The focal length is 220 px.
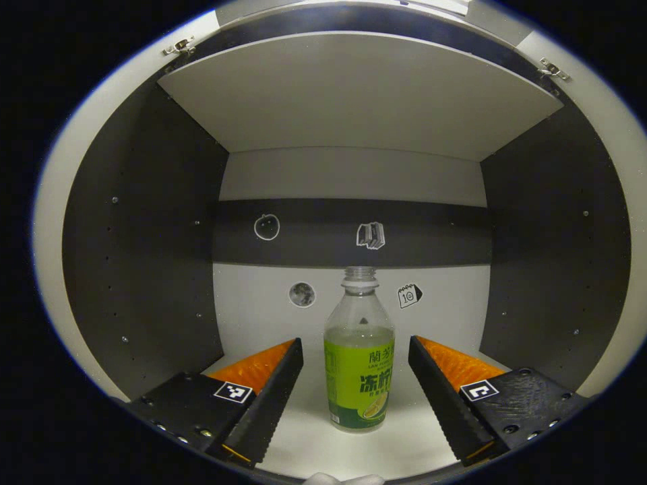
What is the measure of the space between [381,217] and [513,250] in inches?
8.48

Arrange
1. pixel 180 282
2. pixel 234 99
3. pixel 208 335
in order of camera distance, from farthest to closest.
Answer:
1. pixel 208 335
2. pixel 180 282
3. pixel 234 99

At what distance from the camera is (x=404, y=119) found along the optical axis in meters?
0.230

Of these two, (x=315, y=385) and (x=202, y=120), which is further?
(x=315, y=385)

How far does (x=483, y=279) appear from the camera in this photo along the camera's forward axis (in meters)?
0.286

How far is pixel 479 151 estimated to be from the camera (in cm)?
26.3

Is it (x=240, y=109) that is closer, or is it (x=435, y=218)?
(x=240, y=109)

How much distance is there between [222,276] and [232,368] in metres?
0.230

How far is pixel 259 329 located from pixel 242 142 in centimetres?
33.7

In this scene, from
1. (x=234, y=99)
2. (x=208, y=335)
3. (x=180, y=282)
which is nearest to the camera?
(x=234, y=99)

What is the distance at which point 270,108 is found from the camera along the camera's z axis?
223 millimetres

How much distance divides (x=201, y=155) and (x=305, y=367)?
15.76 inches

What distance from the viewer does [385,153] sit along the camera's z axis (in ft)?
1.018

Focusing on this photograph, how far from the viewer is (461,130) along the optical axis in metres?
0.223

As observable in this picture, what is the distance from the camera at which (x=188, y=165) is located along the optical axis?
23.5 cm

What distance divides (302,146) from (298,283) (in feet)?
0.797

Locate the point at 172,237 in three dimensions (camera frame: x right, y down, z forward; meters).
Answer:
(-0.192, -0.008, 0.224)

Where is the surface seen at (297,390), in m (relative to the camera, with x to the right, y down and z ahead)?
(-0.057, 0.284, 0.285)

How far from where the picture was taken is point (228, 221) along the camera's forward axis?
0.314 metres

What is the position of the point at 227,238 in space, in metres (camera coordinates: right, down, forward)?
(-0.150, -0.008, 0.312)

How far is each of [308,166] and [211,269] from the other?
0.780ft

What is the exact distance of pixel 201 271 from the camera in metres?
0.287
